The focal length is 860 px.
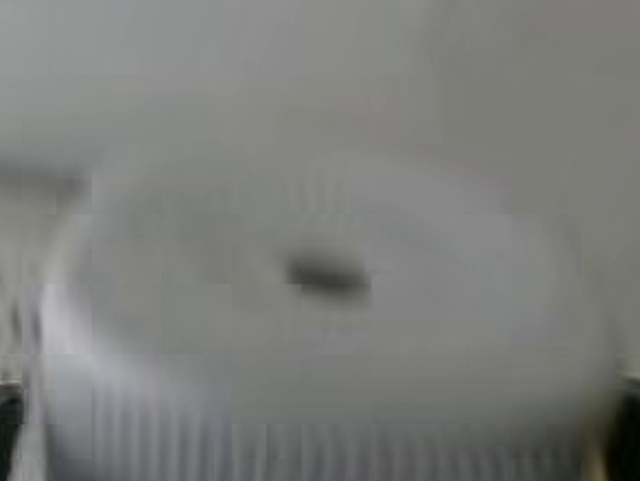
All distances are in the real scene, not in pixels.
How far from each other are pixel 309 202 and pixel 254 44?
155mm

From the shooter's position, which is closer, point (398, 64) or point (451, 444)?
point (451, 444)

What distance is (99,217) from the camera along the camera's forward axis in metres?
0.094

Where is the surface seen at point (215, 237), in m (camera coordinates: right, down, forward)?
(-0.012, 0.000, 0.095)

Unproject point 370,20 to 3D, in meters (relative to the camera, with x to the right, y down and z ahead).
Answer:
(0.013, -0.060, 0.246)

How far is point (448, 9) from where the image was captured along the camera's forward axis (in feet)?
0.803

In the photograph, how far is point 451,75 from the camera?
0.256 meters

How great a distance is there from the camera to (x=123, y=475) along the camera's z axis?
0.077m

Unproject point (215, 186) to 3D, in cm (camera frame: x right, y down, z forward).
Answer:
(-1.3, -0.6, 10.3)

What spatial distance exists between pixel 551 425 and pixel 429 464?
11 millimetres

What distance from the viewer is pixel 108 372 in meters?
0.075

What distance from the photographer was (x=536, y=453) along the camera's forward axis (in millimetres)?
80

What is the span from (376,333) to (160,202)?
0.102 ft

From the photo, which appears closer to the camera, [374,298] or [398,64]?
[374,298]

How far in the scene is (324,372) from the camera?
0.076 m

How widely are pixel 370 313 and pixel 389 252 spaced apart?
0.54 inches

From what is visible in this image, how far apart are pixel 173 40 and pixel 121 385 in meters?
0.187

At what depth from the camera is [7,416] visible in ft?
0.278

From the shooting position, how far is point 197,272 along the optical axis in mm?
88

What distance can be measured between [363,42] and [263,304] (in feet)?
0.582
